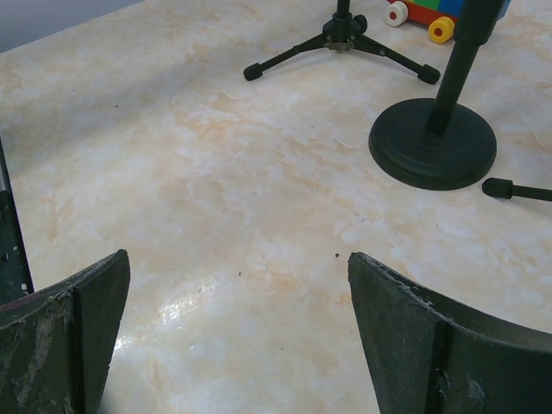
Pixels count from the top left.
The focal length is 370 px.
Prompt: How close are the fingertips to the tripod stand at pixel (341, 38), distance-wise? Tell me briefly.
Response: Looks like 14.9 inches.

